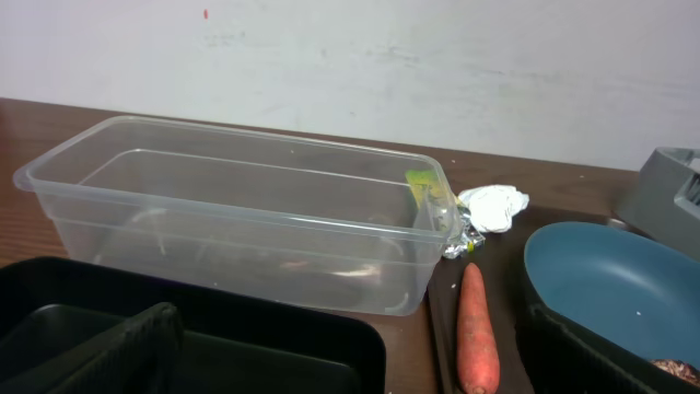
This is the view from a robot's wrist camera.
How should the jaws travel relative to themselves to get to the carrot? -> Right: 0.088 m / down: 0.136 m / forward: 0.104 m.
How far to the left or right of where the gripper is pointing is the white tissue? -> Right: 0.178 m.
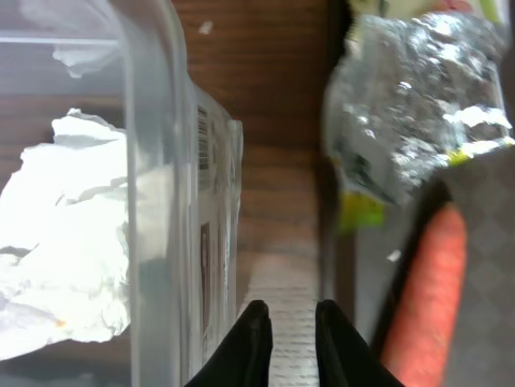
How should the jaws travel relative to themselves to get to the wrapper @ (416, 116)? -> Right: 0.044 m / up: 0.043 m / forward: 0.050 m.
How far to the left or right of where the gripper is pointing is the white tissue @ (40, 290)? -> Left: 0.106 m.
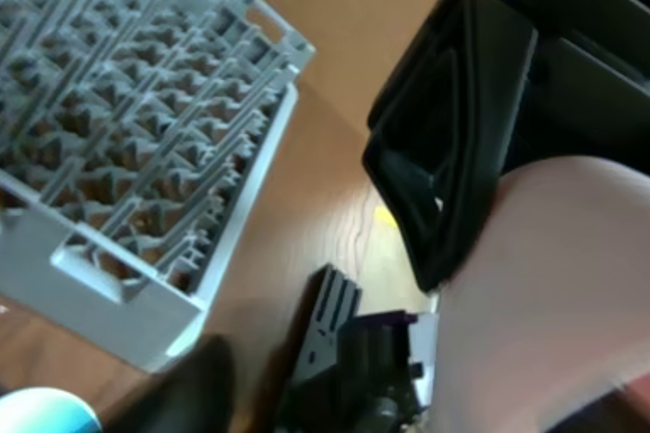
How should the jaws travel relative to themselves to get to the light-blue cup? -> Left: 0.206 m / down: 0.204 m / forward: 0.152 m.
